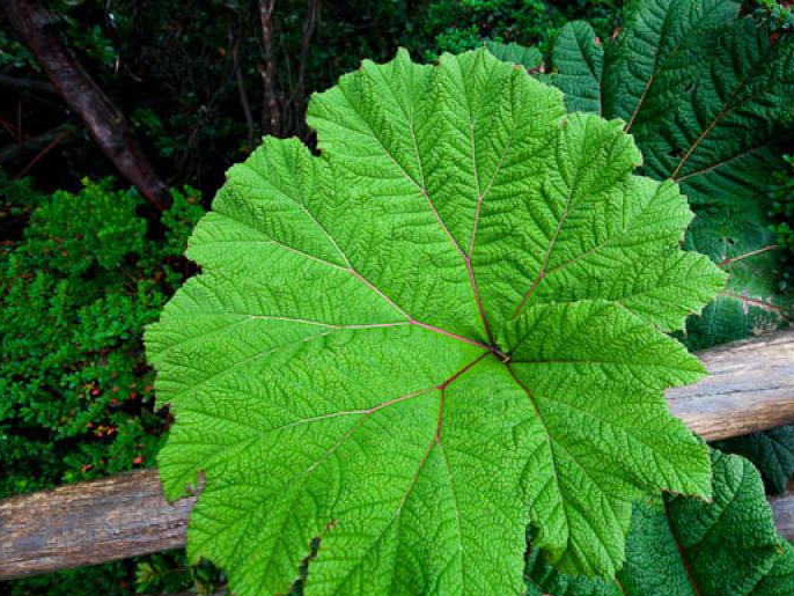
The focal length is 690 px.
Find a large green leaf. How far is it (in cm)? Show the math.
Pixel: (428, 347)
Edges: (234, 588), (614, 125)
Size in the image = sqrt((614 - 234)^2 + (588 - 125)^2) = 599 px
Actual size: about 92.5 cm
Distance = focal length * actual size / size in the image = 690 * 92.5 / 599 = 106.6 cm
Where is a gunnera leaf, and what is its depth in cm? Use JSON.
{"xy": [688, 559], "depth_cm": 110.5}
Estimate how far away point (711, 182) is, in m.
1.45
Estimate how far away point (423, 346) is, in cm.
111.6
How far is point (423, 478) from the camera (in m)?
0.98
